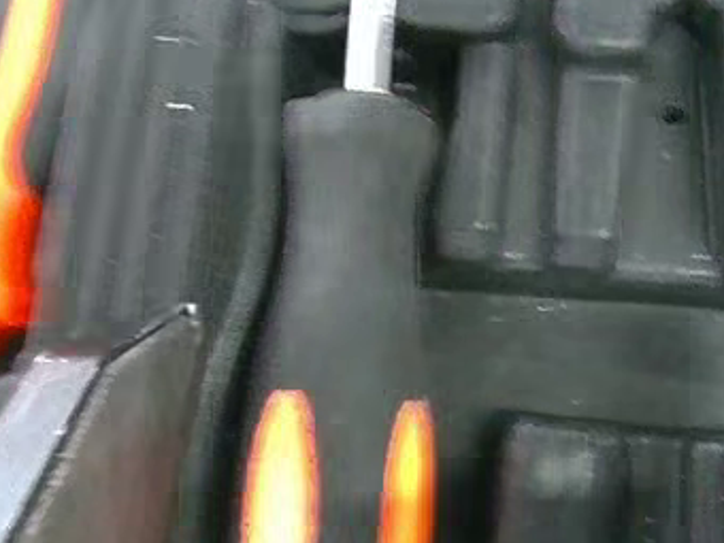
Prompt: What's the distance to pixel (9, 30) from the camera position?
Response: approximately 127 mm

Prompt: What's the distance to pixel (233, 201) from the camera position?
Response: approximately 108 mm

Prompt: What's the distance to pixel (705, 516) from the camera position?
Response: approximately 95 mm

Prompt: What's the distance to pixel (79, 356) from the camera position?
Response: approximately 98 mm

Prompt: What's the distance to pixel (299, 60) from the camera position?
Response: approximately 117 mm

Prompt: What's the distance to pixel (714, 154) from the camera position?
Response: approximately 108 mm

Prompt: what is distance between pixel (9, 30) and pixel (299, 60)
Response: approximately 45 mm

Prompt: depth from camera for pixel (301, 216)
Response: approximately 109 mm

